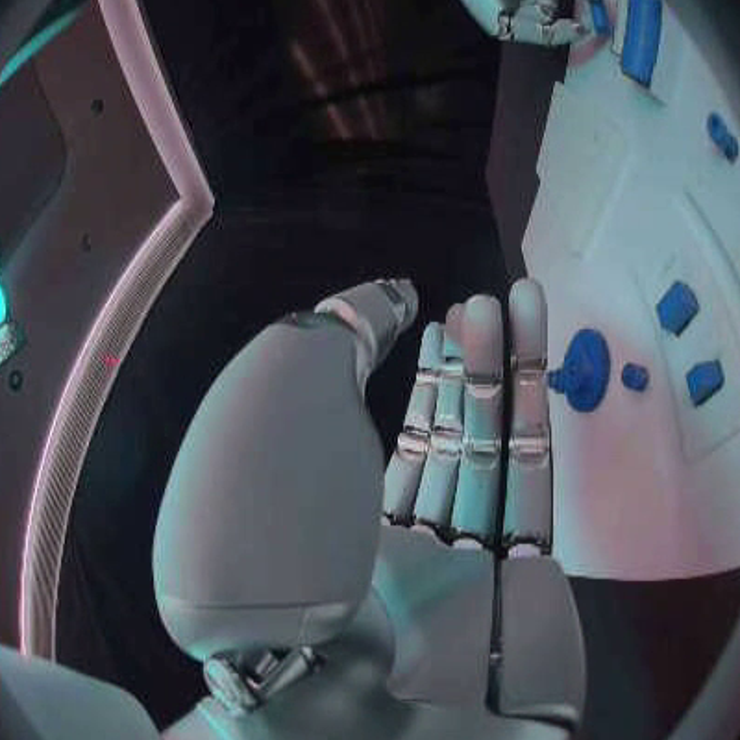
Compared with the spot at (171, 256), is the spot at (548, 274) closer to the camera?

Yep

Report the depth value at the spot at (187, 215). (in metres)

1.202

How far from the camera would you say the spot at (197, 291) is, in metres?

1.044

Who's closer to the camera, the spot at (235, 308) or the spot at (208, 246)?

spot at (235, 308)

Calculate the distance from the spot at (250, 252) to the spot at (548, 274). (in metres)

1.197

